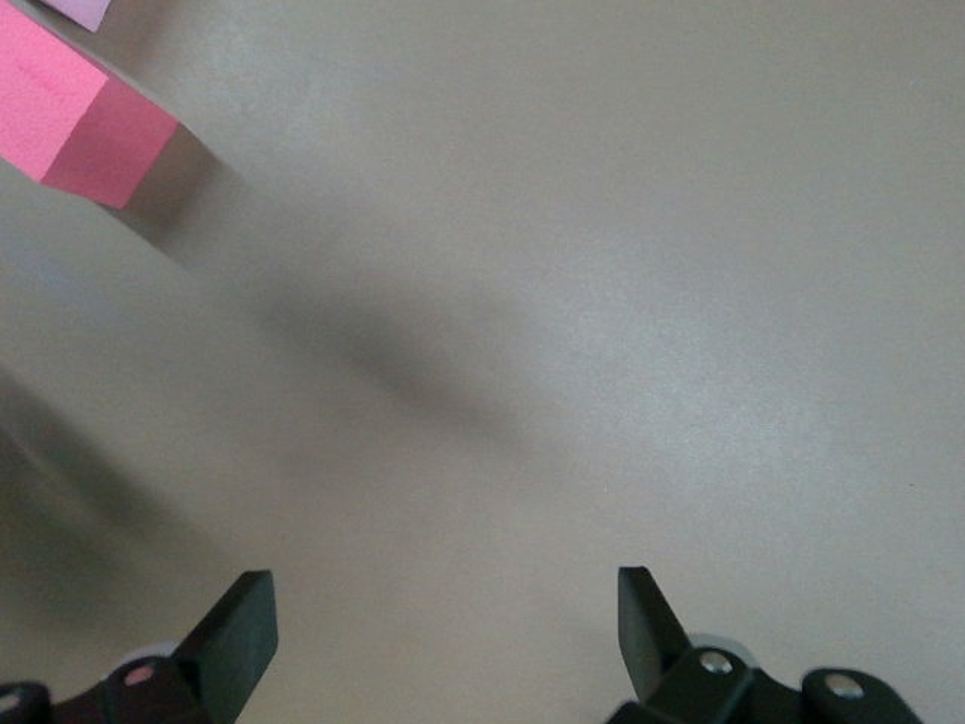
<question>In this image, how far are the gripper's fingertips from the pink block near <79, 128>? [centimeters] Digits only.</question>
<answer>26.7</answer>
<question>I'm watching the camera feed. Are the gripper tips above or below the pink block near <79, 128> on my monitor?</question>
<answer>below</answer>
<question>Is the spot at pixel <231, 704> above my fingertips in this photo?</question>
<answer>no</answer>
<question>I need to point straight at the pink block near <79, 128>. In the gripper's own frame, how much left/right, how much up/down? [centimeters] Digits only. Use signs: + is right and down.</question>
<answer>[-17.7, -15.6]</answer>
